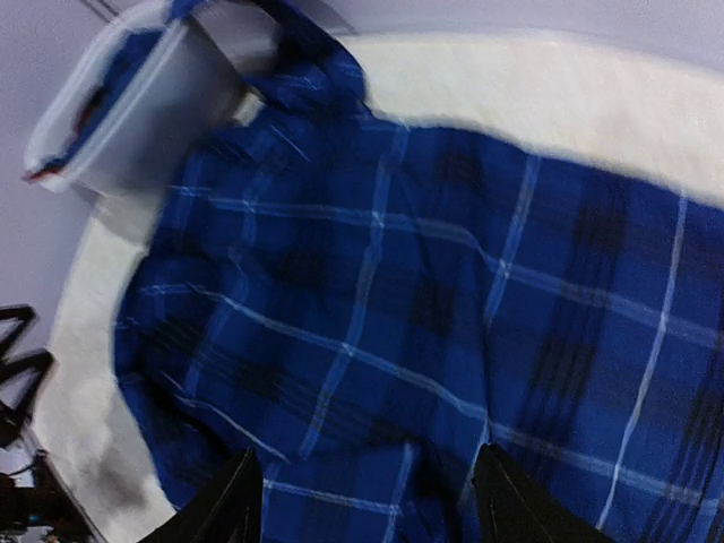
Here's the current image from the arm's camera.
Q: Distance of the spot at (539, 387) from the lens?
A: 22.8 centimetres.
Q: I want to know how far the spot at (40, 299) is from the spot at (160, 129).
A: 42.6 centimetres.
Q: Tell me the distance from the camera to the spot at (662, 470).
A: 17.5 centimetres.
